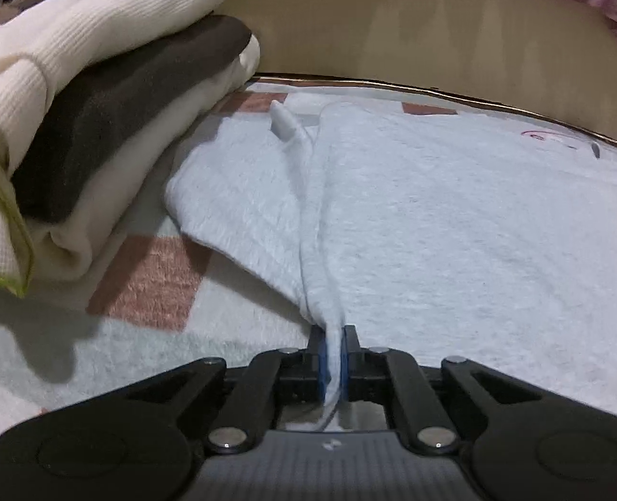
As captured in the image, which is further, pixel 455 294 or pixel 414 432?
pixel 455 294

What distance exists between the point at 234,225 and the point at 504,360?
0.557 ft

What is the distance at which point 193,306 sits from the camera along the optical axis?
193 mm

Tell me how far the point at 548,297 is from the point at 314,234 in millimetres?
157

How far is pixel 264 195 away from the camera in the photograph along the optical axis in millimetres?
234

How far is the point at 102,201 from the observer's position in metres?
0.184

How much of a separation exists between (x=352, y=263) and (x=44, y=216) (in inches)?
6.68

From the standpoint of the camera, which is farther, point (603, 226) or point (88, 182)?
point (603, 226)

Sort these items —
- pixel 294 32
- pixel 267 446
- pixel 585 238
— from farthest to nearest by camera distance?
pixel 294 32, pixel 585 238, pixel 267 446

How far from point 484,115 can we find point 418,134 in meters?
0.165

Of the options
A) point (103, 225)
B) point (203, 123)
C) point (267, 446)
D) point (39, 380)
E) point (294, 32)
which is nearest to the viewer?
point (267, 446)

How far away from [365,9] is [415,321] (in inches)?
15.92

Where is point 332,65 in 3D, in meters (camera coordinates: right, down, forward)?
(0.030, -0.254, 0.444)

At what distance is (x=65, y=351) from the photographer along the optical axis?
16.5 cm

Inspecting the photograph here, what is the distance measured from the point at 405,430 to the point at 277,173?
0.214m

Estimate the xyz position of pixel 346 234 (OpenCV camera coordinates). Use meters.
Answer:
(0.023, -0.009, 0.214)

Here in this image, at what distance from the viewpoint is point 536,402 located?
62 millimetres

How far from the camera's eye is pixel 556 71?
368 mm

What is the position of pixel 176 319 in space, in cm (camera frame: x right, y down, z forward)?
(-7.3, 3.8, 18.6)

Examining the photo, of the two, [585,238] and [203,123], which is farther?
[203,123]

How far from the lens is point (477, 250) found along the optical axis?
21.8 cm

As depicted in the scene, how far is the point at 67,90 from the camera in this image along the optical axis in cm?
13.7

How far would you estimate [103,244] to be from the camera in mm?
202
